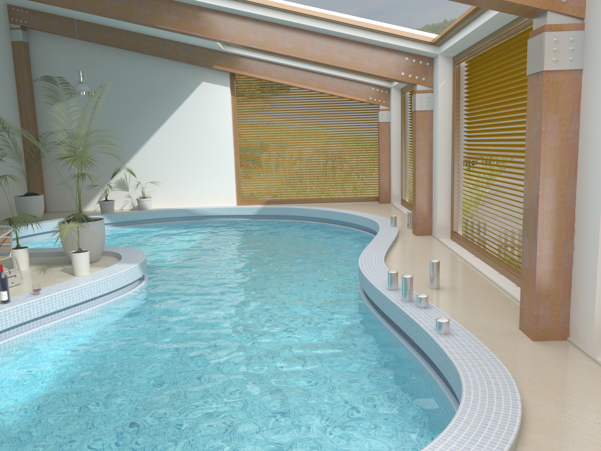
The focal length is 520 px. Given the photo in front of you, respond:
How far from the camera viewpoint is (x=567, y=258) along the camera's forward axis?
4.25m

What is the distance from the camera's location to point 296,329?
5.55 metres

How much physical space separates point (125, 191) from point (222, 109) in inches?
141

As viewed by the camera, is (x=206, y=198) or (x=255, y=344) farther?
(x=206, y=198)

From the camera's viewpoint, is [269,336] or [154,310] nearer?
[269,336]

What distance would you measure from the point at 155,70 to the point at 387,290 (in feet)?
35.8

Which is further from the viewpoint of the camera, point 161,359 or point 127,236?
point 127,236

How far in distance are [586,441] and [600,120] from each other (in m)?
2.23

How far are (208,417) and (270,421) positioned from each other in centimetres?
47

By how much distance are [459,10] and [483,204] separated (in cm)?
648

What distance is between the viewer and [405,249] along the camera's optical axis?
8208 mm

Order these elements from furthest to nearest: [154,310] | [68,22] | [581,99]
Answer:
[68,22] > [154,310] > [581,99]

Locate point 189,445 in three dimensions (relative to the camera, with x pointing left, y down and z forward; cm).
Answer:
(74, 146, 346)

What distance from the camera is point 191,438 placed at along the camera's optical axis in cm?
354

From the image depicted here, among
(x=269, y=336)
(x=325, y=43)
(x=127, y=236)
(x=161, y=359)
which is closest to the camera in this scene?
(x=161, y=359)

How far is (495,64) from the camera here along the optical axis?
7281mm

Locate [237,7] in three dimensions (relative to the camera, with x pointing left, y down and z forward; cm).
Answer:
(101, -353, 842)

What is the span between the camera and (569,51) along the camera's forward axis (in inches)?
157

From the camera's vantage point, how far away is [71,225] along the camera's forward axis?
22.5 ft

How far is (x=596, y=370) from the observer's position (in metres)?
3.79

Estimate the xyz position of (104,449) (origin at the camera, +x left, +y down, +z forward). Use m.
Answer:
(1.30, 1.48, 3.45)

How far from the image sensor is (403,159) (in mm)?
13591

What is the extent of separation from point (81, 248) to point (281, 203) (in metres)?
8.06
